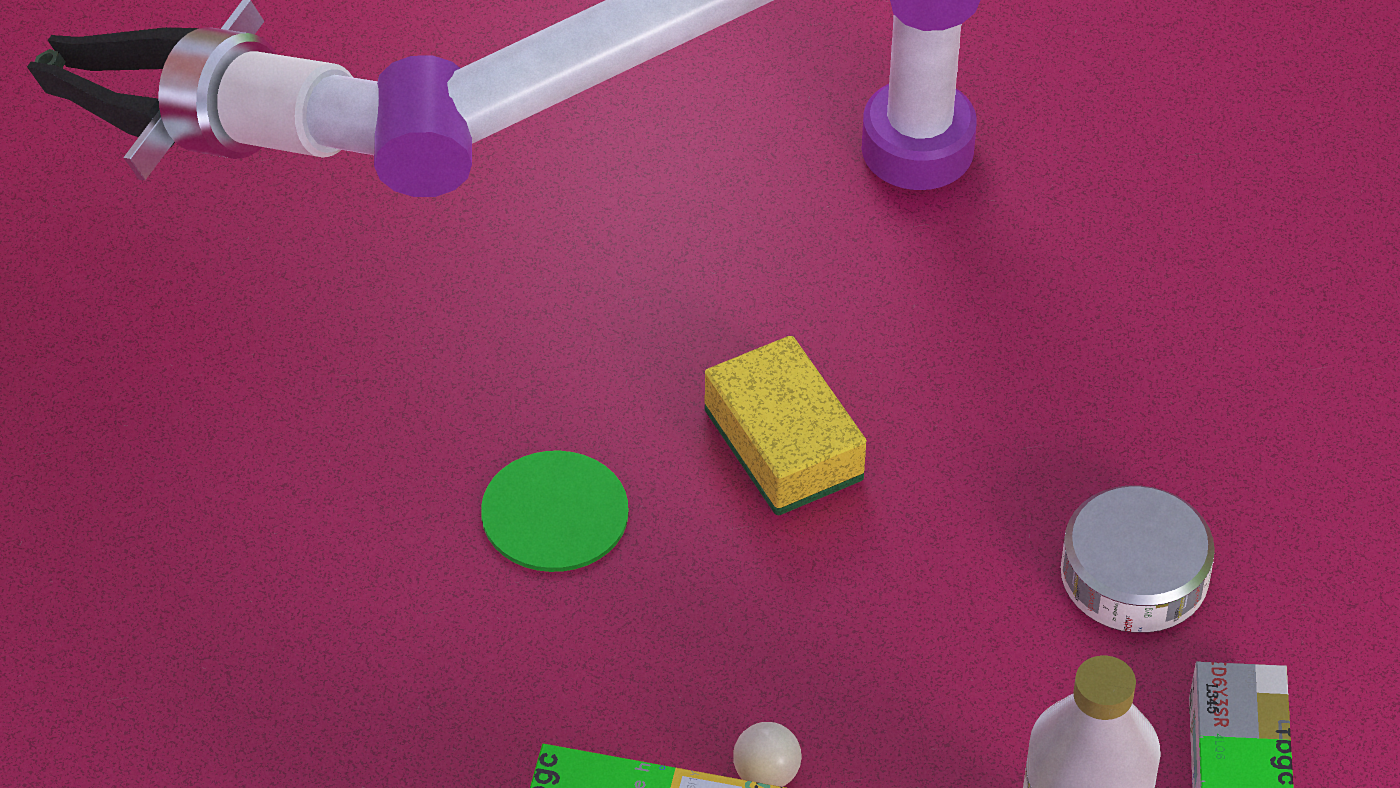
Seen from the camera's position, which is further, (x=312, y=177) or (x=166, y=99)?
(x=312, y=177)

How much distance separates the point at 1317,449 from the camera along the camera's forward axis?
222.1 centimetres

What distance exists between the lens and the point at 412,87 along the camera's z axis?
6.825 ft

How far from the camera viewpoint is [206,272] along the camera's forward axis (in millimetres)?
2302

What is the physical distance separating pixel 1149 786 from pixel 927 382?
1.337 ft

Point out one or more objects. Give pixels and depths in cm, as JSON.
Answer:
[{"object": "can", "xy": [1137, 559], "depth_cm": 212.6}, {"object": "ball", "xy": [767, 754], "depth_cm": 204.2}]

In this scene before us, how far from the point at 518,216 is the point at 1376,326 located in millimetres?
529

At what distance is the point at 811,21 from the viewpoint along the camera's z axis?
2.441 metres

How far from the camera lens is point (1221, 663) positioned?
2.079 meters

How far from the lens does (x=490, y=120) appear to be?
82.34 inches

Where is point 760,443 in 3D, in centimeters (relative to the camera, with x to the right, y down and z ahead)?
(3.5, 2.9, 217.3)

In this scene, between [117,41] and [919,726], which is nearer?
[919,726]

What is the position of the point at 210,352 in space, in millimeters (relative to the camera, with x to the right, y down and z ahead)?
(-294, -25, 2262)

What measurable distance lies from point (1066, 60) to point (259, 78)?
56.2 centimetres

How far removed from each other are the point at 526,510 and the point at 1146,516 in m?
0.357

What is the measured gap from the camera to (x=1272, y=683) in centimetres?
207.1

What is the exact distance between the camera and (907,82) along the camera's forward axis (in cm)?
229.4

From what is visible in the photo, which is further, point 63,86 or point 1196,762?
point 63,86
